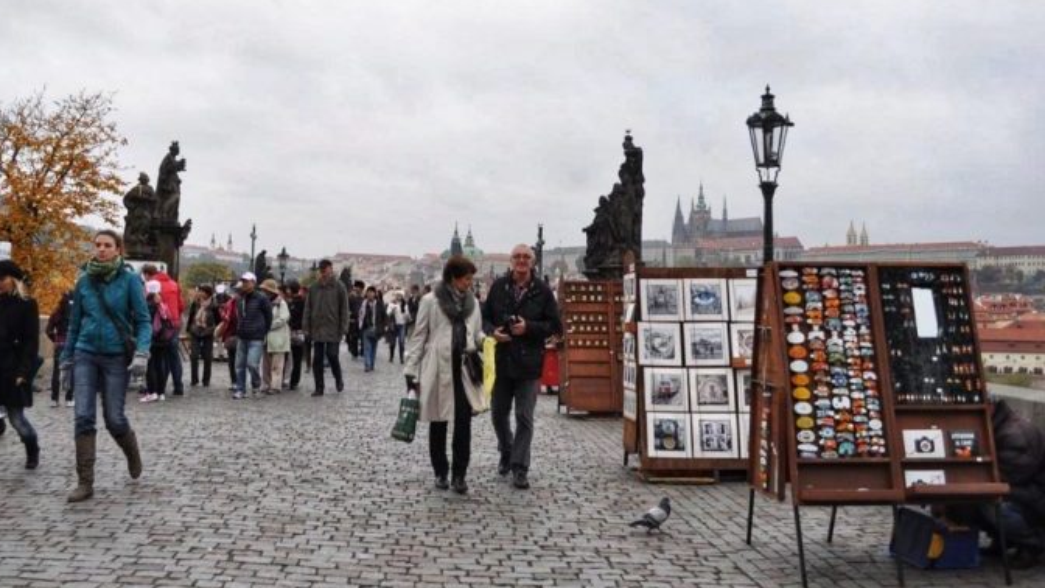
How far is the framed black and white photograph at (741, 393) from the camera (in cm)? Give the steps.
Endpoints: (742, 369), (743, 412)
True size ≈ 38.6 cm
Size in the image = sqrt((743 - 742)^2 + (412 - 369)^2) = 43 px
Focal length ≈ 930 px
Depth = focal length * true size / size in the image = 930 * 38.6 / 43 = 834.8 cm
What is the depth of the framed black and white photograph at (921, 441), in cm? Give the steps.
Endpoints: (903, 444), (945, 444)
True size ≈ 24.4 cm
Size in the image = 945 - 903 = 42 px
Depth = focal length * true size / size in the image = 930 * 24.4 / 42 = 540.3 cm
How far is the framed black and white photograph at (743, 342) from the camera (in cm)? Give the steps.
Endpoints: (742, 323), (742, 366)
True size ≈ 39.1 cm
Size in the image = 366 - 323 = 43 px
Depth = focal length * true size / size in the image = 930 * 39.1 / 43 = 845.7 cm
